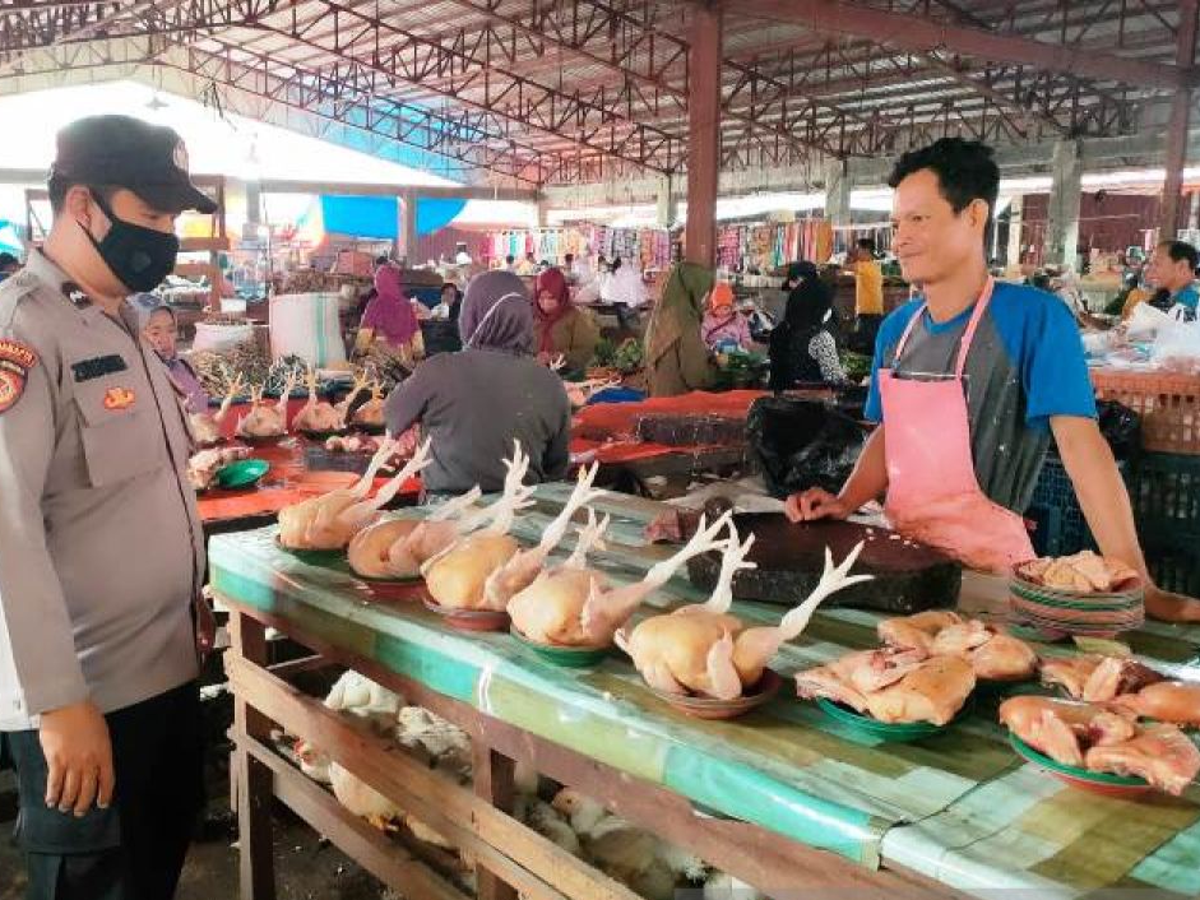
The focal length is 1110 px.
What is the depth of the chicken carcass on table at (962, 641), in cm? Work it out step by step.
Endpoints: (884, 620), (1033, 674)
True span ≈ 22.0 cm
Span in the image = √((1033 - 884)² + (674 - 620)²) = 158 px
Depth = focal length × true span / span in the image = 1110 × 22.0 / 158 = 154.6 cm
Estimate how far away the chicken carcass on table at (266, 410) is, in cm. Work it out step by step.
Endpoints: (288, 384), (239, 436)
True span ≈ 31.6 cm
Span in the image = √((288 - 239)² + (436 - 384)²) = 71 px
Depth = focal length × true span / span in the image = 1110 × 31.6 / 71 = 494.0 cm
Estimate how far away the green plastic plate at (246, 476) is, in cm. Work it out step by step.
Endpoints: (215, 477), (269, 471)
True span ≈ 19.8 cm
Span in the image = √((269 - 215)² + (477 - 471)²) = 54 px
Depth = focal length × true span / span in the image = 1110 × 19.8 / 54 = 407.0 cm
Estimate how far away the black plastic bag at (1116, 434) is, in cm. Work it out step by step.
Endpoints: (1119, 401), (1119, 462)
True span ≈ 22.6 cm
Span in the image = 462 - 401 = 61 px
Depth = focal length × true span / span in the image = 1110 × 22.6 / 61 = 411.2 cm
